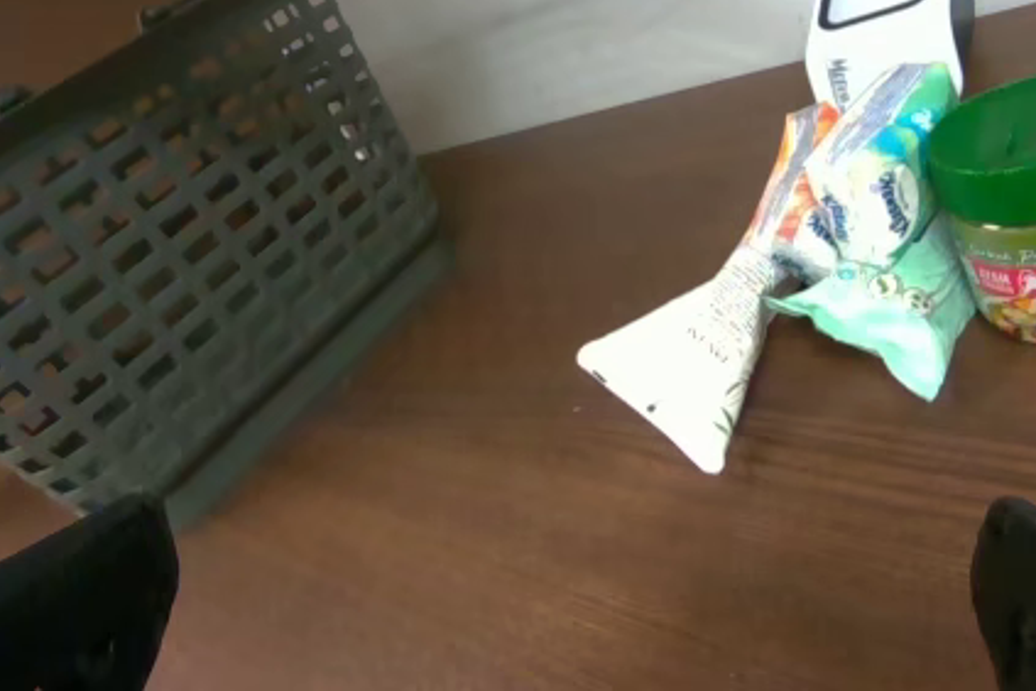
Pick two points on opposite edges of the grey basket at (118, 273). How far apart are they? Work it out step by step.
Actual size ≈ 27.3 cm
Edge pixels: (42, 93), (258, 449)
Apparent size = sqrt((258 - 42)^2 + (449 - 93)^2) = 416 px
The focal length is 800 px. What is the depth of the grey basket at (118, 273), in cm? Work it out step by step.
Depth = focal length * actual size / apparent size = 800 * 27.3 / 416 = 52.5 cm
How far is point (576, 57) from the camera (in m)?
0.808
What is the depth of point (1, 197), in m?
0.448
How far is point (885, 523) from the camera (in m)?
0.280
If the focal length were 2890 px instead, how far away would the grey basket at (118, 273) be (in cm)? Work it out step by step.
Depth = focal length * actual size / apparent size = 2890 * 27.3 / 416 = 189.7 cm
